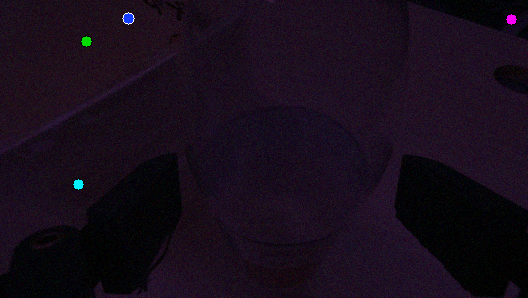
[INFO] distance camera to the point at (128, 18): 23.8 cm
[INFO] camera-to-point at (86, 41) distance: 22.6 cm
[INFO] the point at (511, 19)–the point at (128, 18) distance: 196.6 cm
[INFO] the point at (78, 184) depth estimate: 12.0 cm
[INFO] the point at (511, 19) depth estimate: 144.3 cm
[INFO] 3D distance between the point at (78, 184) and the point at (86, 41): 16.4 cm
